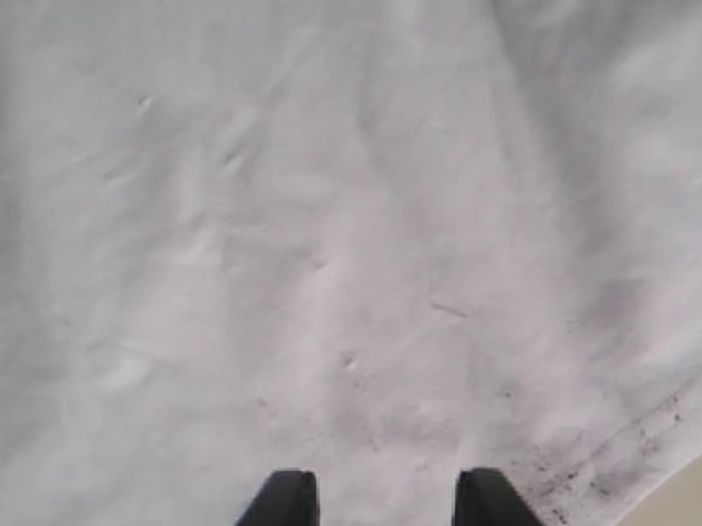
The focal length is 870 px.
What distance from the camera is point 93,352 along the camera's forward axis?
0.281m

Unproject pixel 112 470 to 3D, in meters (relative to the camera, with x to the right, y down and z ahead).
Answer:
(-0.075, 0.066, 0.279)

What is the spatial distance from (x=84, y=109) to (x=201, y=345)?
83 millimetres

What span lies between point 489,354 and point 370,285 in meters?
0.043

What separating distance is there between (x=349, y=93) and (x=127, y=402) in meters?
0.120

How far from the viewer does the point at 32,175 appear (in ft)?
0.929

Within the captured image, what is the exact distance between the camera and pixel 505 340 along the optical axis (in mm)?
272

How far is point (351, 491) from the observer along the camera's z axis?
0.275 meters

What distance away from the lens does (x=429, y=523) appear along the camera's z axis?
0.895 feet

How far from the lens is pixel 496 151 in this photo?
0.275m

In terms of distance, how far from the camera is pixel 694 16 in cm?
27.4

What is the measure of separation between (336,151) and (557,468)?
0.121 metres

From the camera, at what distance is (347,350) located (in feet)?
0.904

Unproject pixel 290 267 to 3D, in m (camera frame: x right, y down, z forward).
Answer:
(-0.019, 0.001, 0.277)

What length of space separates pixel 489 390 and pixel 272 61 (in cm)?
12.4

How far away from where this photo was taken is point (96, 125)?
282 millimetres

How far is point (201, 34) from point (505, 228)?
4.47 inches

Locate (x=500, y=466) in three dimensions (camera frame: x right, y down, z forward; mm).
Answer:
(47, 64, 271)
